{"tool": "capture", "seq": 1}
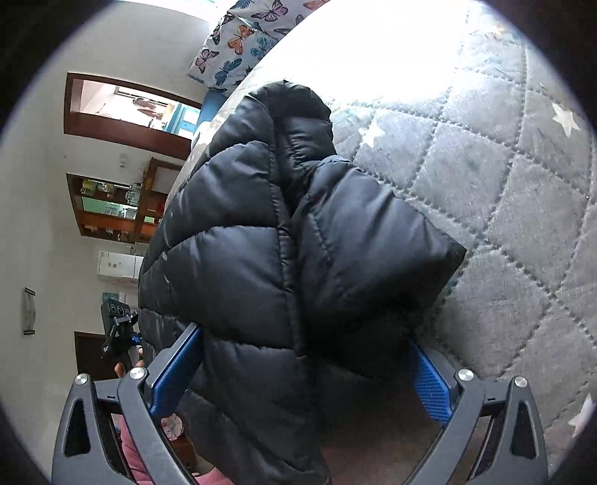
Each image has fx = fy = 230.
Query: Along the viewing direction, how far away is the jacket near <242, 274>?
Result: 3.6 inches.
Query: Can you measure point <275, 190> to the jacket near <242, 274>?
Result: 1.6 inches.
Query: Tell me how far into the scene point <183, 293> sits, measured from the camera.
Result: 4.3 inches.
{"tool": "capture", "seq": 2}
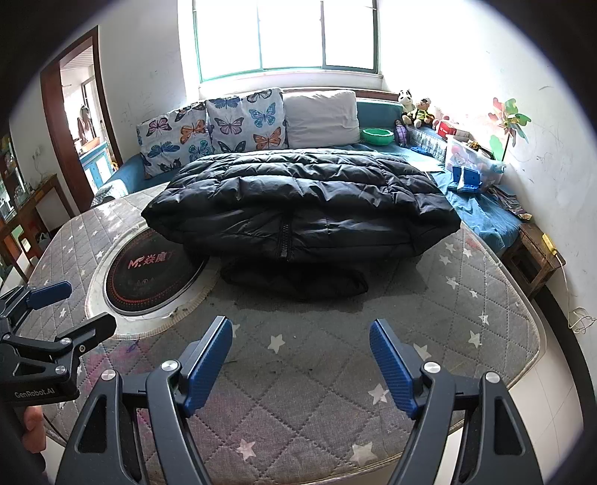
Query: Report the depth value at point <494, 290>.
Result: 10.7 inches.
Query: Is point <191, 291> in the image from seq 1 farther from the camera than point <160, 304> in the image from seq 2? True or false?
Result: False.
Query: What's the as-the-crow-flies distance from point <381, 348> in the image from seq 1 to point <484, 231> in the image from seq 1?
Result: 3.3 inches.
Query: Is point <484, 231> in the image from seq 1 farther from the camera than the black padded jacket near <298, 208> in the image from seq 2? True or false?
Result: False.
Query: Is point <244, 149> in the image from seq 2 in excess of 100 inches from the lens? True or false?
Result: False.
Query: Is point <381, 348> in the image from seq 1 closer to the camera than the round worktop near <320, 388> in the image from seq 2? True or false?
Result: True.
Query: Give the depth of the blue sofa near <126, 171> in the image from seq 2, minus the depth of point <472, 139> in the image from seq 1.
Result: 48.3 inches.
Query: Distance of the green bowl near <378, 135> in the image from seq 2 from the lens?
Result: 64.4 inches.
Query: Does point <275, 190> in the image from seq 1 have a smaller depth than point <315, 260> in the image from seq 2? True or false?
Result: True.
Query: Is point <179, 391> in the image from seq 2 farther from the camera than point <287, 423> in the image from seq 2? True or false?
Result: False.
